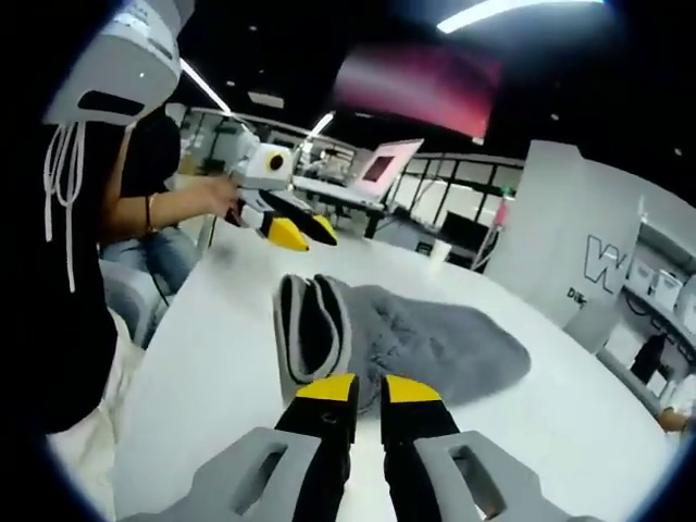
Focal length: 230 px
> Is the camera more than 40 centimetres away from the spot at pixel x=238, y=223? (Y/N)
N
